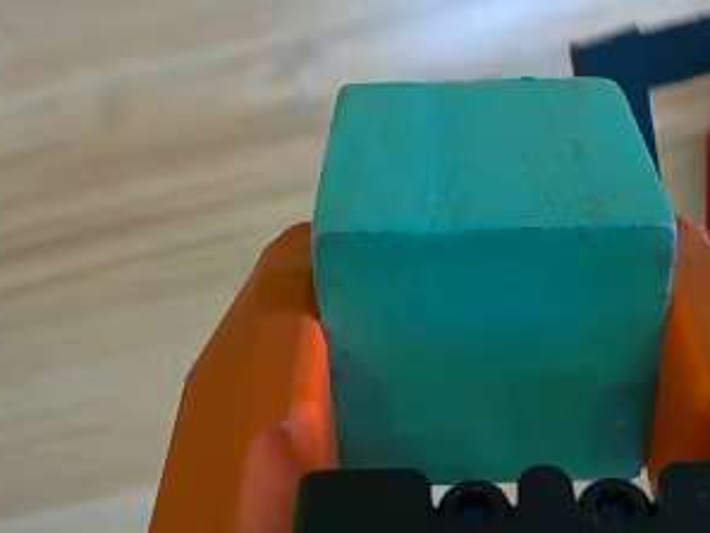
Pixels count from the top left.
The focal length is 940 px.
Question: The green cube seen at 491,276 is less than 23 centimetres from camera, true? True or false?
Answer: True

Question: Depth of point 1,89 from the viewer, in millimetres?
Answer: 272 millimetres

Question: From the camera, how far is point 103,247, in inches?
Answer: 11.9 inches

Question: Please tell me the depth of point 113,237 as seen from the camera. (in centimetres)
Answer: 29.9 centimetres

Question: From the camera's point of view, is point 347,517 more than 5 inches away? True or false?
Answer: False

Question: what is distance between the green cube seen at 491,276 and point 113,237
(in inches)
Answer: 8.3 inches

